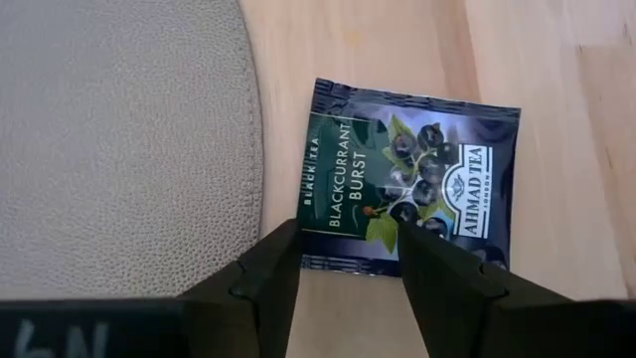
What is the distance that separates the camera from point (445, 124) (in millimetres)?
107

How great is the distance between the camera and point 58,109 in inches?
3.86

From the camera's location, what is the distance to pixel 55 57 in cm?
10.0

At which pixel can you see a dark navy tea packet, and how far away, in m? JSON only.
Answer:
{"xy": [407, 179], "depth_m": 0.104}

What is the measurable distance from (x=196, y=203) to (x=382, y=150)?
61mm

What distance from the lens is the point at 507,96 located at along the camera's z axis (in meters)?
0.116

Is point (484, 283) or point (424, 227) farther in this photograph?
point (424, 227)

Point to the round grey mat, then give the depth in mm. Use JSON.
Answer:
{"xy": [118, 139], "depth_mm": 99}

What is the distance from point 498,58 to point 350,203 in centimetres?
7.8

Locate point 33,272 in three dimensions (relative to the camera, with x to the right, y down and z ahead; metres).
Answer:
(-0.083, 0.026, 0.092)

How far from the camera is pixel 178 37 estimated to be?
10.5cm

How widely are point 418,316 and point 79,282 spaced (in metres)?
0.098

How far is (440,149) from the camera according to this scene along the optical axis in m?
0.106

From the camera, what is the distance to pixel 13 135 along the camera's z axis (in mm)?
96

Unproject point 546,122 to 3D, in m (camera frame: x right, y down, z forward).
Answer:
(0.082, -0.022, 0.117)

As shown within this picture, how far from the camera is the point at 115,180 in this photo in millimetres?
97

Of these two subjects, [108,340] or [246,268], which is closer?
[108,340]

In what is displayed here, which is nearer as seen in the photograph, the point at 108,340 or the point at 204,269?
the point at 108,340

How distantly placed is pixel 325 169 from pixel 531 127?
7.7 centimetres
